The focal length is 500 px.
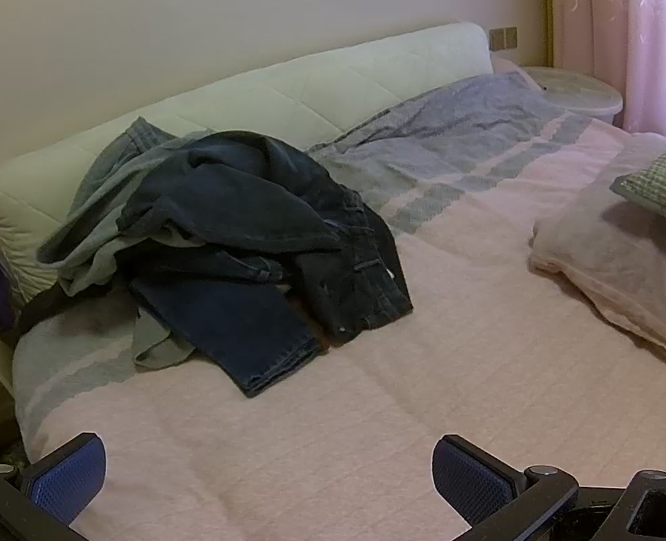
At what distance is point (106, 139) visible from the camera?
3.239 ft

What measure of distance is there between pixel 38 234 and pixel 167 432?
0.541 meters

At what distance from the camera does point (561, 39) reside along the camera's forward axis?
5.234 ft

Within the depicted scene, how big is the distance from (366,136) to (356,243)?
0.466 metres

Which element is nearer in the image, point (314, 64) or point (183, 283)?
point (183, 283)

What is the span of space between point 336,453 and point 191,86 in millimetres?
904

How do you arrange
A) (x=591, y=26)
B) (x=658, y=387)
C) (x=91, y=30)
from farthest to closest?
1. (x=591, y=26)
2. (x=91, y=30)
3. (x=658, y=387)

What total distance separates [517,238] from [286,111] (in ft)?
1.954

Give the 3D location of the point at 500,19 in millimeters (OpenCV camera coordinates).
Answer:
(615, -883, 1521)

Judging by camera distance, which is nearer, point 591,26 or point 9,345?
point 9,345

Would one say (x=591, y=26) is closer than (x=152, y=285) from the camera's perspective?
No

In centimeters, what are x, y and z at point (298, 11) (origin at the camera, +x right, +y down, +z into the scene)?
(-6.9, -67.6, 116.4)

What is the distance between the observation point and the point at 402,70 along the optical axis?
1.253 m

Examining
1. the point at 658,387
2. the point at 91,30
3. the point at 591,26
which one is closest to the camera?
the point at 658,387

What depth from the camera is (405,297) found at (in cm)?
82.1

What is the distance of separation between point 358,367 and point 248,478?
246 mm

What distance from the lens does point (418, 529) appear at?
0.545 metres

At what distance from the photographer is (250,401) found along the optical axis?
72.1 cm

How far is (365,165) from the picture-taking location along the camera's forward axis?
1.139 metres

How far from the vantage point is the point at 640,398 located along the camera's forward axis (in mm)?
644

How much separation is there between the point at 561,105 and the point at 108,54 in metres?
1.315

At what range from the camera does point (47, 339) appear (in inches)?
32.14

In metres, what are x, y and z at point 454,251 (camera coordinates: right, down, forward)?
(0.241, -0.039, 0.957)
